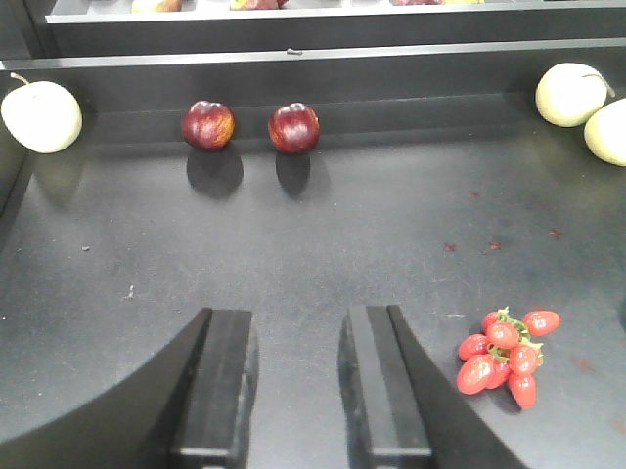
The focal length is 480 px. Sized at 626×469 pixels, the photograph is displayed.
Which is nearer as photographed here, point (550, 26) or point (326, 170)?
point (326, 170)

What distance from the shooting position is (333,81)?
67.8cm

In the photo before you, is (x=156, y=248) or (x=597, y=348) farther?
(x=156, y=248)

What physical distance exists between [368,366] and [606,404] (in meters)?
0.412

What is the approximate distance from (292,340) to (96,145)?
37.4 cm

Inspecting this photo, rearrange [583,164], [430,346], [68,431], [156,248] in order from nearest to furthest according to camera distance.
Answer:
[68,431], [430,346], [156,248], [583,164]

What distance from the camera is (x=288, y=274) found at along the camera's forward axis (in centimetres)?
48.6

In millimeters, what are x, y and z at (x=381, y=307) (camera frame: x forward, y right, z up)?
(116, 19, -23)

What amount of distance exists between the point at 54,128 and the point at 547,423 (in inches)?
23.14

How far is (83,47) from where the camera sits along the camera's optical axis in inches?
27.99

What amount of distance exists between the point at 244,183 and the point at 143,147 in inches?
5.81

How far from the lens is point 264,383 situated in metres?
0.407

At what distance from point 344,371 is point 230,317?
28mm

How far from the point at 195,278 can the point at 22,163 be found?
0.942 feet

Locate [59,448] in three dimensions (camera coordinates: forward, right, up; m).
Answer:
(0.062, -0.031, -0.030)

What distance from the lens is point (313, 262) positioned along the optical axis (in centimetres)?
49.9

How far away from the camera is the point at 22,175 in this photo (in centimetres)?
57.7

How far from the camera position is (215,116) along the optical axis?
1.902ft

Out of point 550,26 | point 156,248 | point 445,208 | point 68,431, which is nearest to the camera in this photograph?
point 68,431

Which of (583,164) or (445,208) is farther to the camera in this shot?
(583,164)

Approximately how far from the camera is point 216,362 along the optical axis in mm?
95

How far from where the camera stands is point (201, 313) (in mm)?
117

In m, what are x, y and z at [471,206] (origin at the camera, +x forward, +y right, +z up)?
(0.561, 0.198, 0.008)
